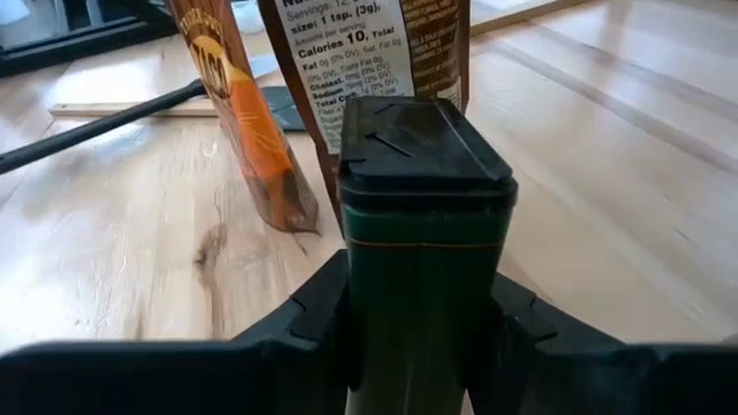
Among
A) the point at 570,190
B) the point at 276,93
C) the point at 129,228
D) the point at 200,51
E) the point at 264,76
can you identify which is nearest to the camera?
the point at 200,51

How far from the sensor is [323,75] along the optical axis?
0.133m

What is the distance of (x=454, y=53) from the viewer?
0.487ft

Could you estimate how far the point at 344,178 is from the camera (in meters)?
0.063

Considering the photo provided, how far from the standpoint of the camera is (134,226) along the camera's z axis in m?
0.216

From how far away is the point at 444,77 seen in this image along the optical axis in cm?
15.0

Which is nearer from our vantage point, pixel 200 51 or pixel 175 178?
pixel 200 51

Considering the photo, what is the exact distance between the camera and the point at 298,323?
0.064 meters

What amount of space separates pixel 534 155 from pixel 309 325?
17.9 cm

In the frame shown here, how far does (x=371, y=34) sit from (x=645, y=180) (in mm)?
148

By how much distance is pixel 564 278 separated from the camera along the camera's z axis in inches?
5.84

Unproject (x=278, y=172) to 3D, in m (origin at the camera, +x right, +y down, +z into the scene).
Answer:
(-0.040, -0.016, 0.163)

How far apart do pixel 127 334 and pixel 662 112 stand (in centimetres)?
30.0

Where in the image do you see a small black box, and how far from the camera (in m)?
(421, 219), 0.062 m

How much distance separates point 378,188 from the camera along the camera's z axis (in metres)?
0.060

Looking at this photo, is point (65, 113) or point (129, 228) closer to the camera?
point (129, 228)

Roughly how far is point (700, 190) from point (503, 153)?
0.291ft

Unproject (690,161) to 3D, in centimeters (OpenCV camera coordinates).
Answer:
(15.8, -2.4, 18.4)
